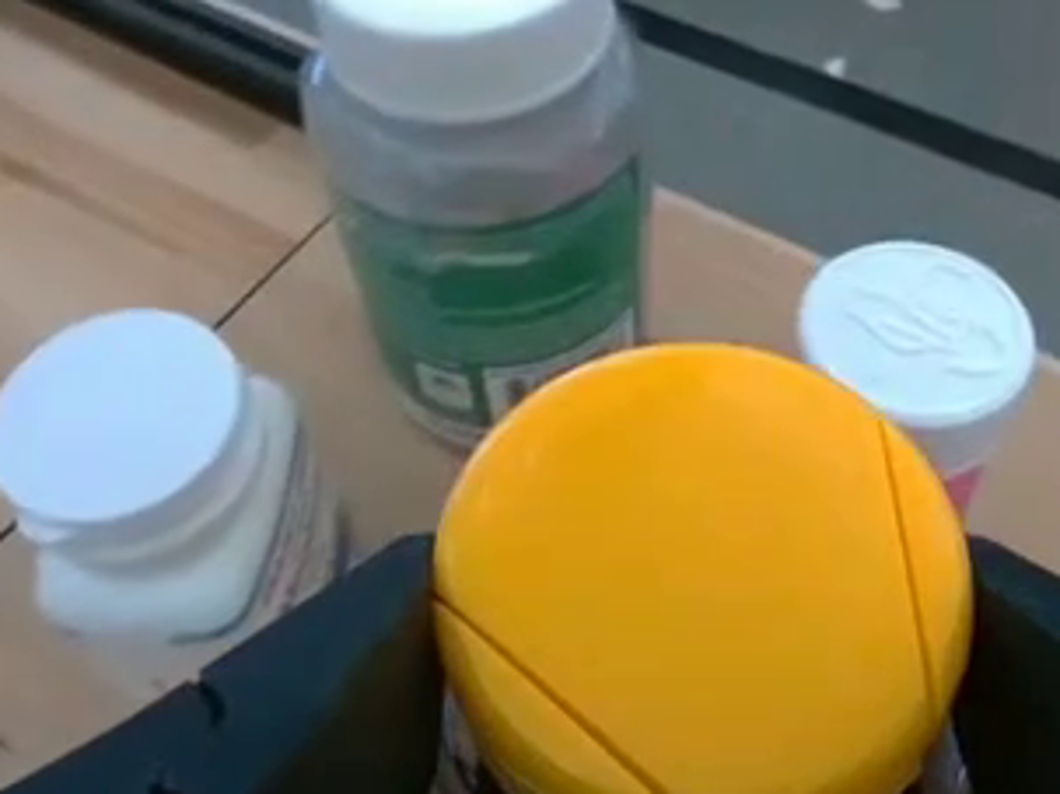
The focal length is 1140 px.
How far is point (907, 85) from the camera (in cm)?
163.3
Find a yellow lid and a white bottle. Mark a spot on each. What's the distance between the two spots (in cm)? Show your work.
Yellow lid: pixel (701, 564), depth ≈ 9.4 cm
White bottle: pixel (152, 463), depth ≈ 16.7 cm
Gap in the image plane ≈ 7.4 cm
Depth gap = 16.7 − 9.4 = 7.3 cm
Straight-line distance = √(gap in the image plane² + depth gap²) = √(7.4² + 7.3²) = 10.4 cm
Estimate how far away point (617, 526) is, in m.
0.096
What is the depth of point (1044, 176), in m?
1.526
